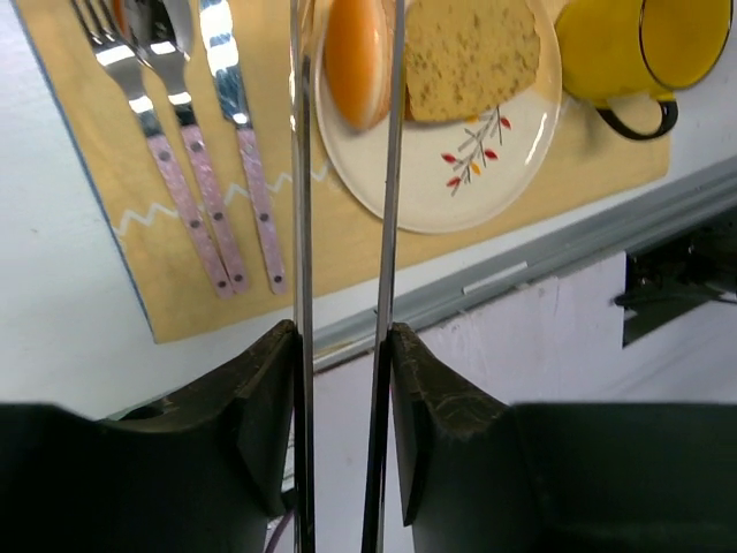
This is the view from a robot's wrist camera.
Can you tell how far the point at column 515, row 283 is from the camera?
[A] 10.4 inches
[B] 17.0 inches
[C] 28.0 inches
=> B
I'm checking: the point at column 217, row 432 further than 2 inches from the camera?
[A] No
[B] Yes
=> B
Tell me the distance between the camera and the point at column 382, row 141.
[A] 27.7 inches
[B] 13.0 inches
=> B
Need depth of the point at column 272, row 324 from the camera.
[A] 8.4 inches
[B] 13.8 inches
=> B
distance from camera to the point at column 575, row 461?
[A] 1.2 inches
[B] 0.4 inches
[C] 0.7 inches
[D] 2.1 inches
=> A
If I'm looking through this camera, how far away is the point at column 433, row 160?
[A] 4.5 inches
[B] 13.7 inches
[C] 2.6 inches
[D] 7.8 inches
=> B
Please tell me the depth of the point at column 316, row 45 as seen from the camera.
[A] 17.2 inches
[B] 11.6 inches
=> B
